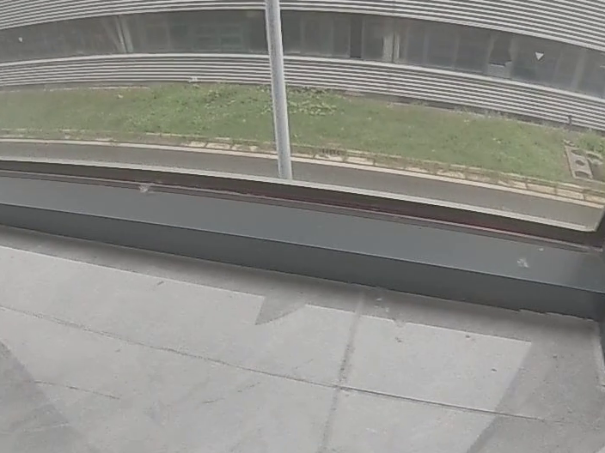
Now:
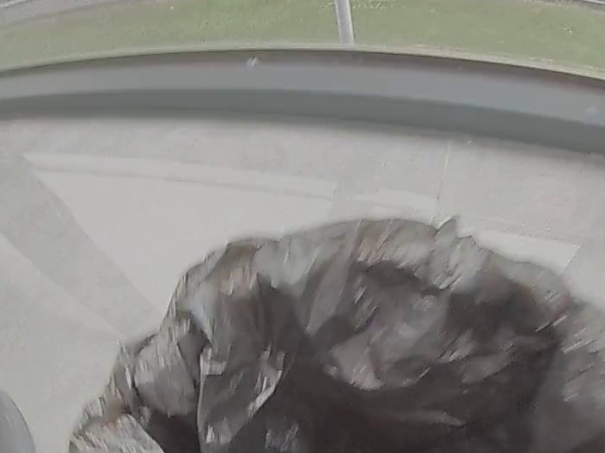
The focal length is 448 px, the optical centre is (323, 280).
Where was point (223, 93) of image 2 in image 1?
[112, 220]
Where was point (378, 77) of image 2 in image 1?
[283, 216]
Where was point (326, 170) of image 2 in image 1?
[216, 324]
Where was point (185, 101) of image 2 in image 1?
[73, 224]
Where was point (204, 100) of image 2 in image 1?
[93, 226]
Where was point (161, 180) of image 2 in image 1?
[34, 318]
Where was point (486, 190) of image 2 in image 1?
[400, 358]
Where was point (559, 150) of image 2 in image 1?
[485, 305]
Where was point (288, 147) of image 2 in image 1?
[177, 291]
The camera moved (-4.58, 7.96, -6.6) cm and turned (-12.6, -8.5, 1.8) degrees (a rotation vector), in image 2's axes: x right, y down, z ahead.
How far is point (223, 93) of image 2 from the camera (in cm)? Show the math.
Same point in image 1: (112, 220)
Lens distortion: too large to triangulate
Estimated depth ≈ 58.4 cm
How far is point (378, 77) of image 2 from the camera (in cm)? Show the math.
Same point in image 1: (283, 216)
Lens distortion: too large to triangulate
Estimated depth ≈ 53.7 cm
